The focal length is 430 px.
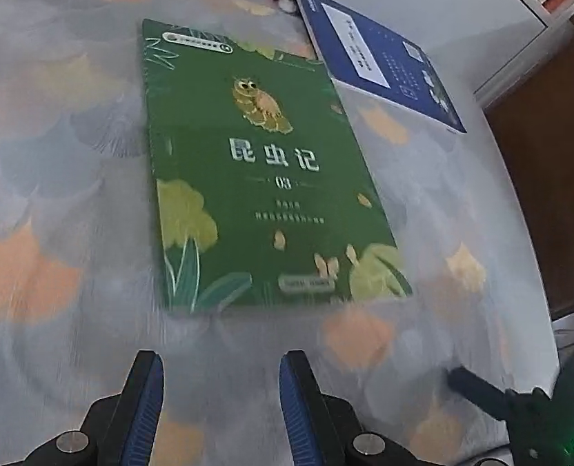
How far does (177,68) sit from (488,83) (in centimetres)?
55.1

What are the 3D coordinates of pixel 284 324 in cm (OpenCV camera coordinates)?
(-0.1, 5.0, 22.8)

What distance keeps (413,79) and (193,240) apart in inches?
14.75

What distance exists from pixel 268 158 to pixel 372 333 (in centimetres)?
13.0

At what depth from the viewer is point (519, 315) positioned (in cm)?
38.0

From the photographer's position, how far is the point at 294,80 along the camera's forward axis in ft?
1.092

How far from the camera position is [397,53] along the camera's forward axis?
48.5 centimetres

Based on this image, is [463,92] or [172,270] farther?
[463,92]

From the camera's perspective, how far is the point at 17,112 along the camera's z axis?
7.81 inches

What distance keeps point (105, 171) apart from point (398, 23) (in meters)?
0.470

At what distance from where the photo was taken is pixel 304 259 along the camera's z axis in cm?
25.1

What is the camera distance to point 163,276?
0.666ft

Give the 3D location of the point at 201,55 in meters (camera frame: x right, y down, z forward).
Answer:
(-0.060, -0.133, 0.291)

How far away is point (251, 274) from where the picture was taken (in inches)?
8.94

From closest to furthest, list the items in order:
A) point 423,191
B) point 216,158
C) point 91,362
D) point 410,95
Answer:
point 91,362 → point 216,158 → point 423,191 → point 410,95

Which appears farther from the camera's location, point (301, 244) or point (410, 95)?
point (410, 95)

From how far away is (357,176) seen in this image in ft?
1.029

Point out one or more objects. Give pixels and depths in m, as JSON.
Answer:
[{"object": "blue book", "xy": [381, 59], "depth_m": 0.449}, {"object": "green book", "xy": [263, 179], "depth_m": 0.262}]
